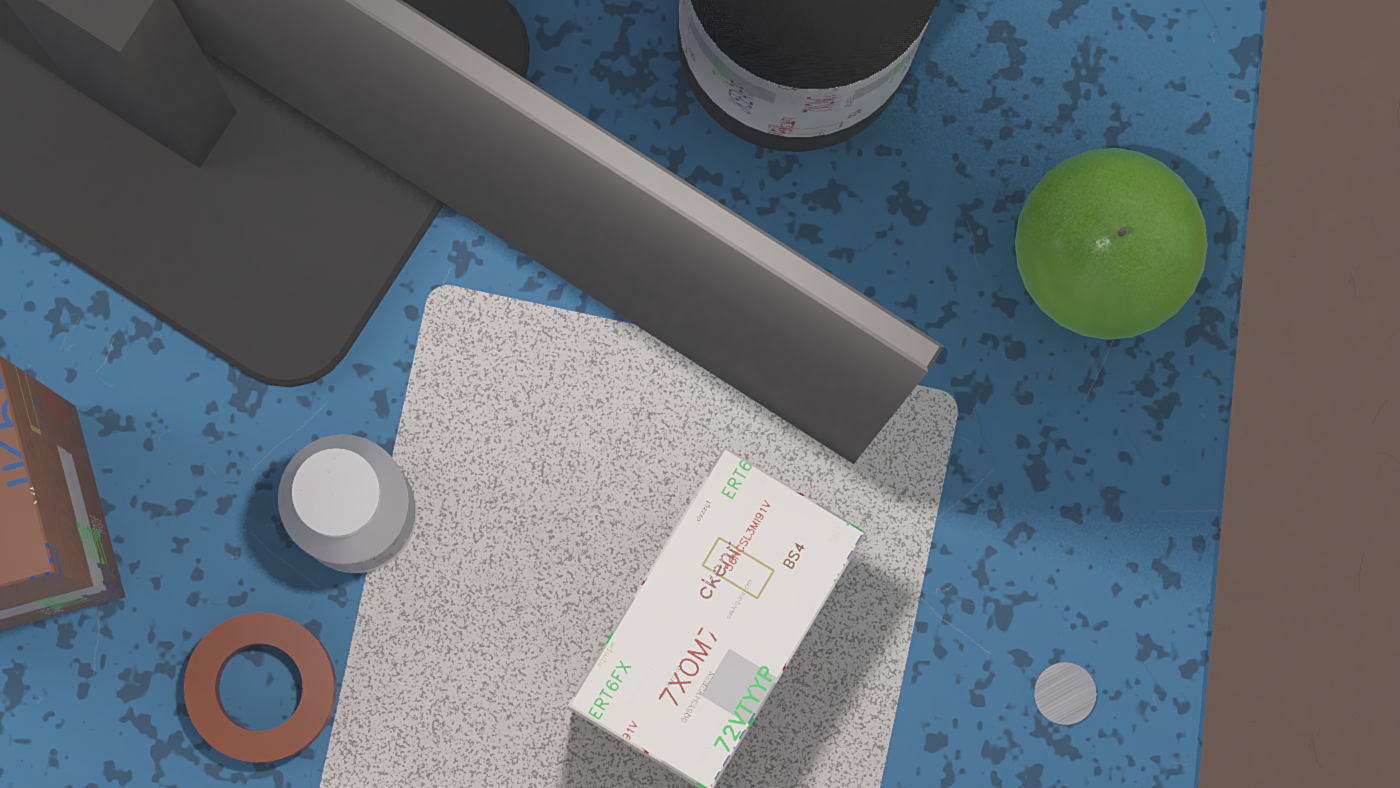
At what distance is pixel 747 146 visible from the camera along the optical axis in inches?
65.65

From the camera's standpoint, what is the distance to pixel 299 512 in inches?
60.26

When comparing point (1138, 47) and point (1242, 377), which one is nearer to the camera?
point (1138, 47)

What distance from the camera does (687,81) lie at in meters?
1.666

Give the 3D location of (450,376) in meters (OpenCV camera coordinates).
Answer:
(-0.093, -0.007, 1.658)

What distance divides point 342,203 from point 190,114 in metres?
0.102

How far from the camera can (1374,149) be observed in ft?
8.578

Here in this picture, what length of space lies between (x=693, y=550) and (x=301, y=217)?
0.804ft

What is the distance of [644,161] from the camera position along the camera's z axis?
1161 mm

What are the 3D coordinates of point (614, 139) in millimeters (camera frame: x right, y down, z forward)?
(-22, -66, 1161)

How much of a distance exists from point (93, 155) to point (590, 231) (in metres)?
0.379

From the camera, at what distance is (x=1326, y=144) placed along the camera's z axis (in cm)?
261.4

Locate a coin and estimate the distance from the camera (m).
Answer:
(1065, 693), 1.651 m

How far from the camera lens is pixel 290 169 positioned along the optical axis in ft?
5.424

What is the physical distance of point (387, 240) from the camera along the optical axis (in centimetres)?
165.2

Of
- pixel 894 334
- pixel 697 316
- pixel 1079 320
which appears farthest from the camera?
pixel 1079 320

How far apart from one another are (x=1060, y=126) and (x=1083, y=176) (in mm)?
62
